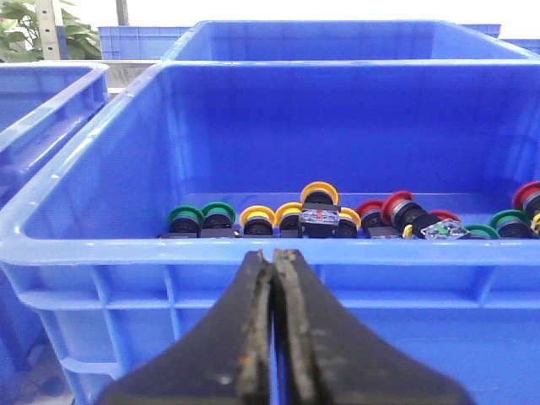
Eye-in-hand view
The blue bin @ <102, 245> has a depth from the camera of 17.3 centimeters.
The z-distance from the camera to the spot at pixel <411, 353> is 20.4 centimeters.
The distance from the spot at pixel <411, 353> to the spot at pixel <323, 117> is 29.8 centimeters.
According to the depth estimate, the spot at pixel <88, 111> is 38.5 centimeters from the camera.
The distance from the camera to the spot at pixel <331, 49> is 73.7 centimeters.
